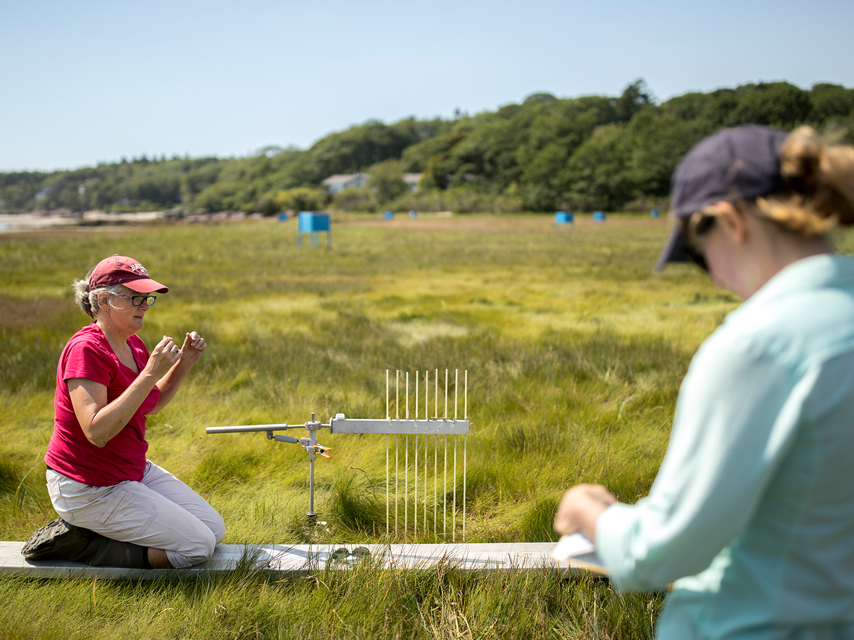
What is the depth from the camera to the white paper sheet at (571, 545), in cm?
154.3
